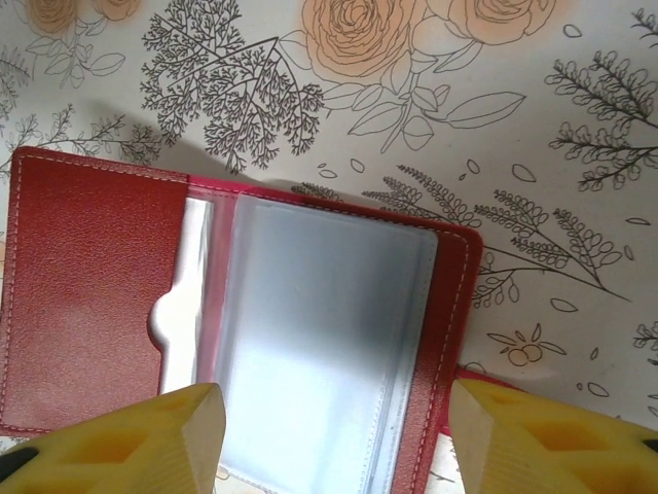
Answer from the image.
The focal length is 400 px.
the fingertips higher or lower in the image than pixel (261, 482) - higher
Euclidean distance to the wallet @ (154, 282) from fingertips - 8 cm
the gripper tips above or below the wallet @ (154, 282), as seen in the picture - below
